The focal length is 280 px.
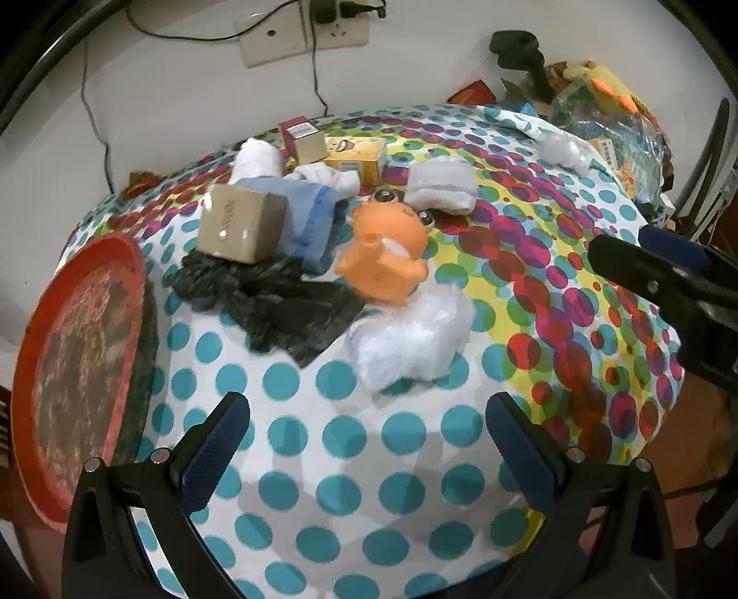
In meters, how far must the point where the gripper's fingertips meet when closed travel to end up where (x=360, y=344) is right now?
0.02

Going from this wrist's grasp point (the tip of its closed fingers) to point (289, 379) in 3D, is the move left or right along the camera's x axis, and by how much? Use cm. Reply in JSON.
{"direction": "left", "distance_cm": 4.8}

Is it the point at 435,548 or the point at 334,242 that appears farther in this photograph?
the point at 334,242

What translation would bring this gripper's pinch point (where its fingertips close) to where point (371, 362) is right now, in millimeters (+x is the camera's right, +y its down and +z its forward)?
(2, -12, -2)

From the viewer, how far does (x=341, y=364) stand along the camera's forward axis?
0.560 feet

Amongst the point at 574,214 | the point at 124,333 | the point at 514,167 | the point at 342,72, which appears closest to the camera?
the point at 124,333

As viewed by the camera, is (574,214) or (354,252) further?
(574,214)

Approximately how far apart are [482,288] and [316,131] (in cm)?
19.2

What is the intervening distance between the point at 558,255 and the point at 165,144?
1.724ft

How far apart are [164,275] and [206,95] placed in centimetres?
27.4

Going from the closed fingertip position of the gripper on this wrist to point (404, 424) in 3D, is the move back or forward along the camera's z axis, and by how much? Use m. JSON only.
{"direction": "forward", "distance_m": 0.020}

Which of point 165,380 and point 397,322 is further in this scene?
point 165,380

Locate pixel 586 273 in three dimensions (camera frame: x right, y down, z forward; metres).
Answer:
(0.187, -0.033, 0.190)

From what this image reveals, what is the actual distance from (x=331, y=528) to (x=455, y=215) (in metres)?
0.25

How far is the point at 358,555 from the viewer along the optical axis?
0.11m

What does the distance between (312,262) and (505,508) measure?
20.1cm

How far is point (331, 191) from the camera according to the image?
7.78 inches

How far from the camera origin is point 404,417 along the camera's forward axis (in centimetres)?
15.2

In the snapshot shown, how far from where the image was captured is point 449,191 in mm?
198

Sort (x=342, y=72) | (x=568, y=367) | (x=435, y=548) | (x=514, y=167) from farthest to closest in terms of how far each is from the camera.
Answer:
(x=342, y=72), (x=514, y=167), (x=568, y=367), (x=435, y=548)

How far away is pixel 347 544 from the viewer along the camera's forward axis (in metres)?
0.12

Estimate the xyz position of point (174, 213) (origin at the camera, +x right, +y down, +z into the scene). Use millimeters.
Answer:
(-231, -118, 267)

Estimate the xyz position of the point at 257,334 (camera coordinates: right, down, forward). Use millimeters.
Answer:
(-67, 13, 165)

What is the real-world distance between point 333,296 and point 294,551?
15.9 cm

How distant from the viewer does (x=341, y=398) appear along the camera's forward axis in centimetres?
16.0

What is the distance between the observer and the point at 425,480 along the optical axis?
0.13 metres

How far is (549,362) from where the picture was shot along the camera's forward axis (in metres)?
0.16
